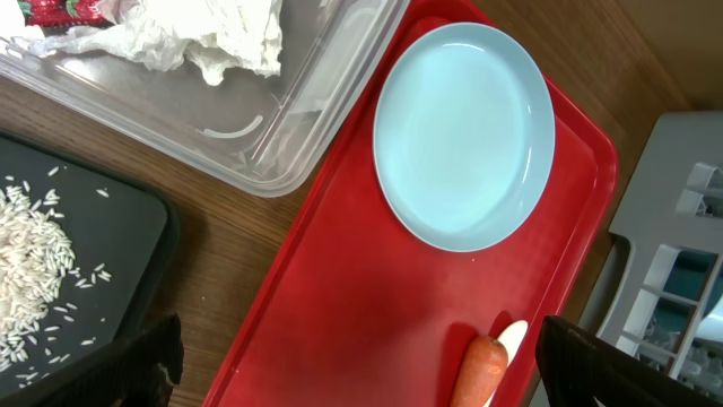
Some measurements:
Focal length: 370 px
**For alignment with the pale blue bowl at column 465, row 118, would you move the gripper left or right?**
Right, no doubt.

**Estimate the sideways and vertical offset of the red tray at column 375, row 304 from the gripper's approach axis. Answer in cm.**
The gripper should go 1.2 cm to the right and 13.8 cm down.

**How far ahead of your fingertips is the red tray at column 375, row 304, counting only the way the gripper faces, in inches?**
It's 6.6 in.

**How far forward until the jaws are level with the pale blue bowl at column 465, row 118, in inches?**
Around 9.7 in to go.

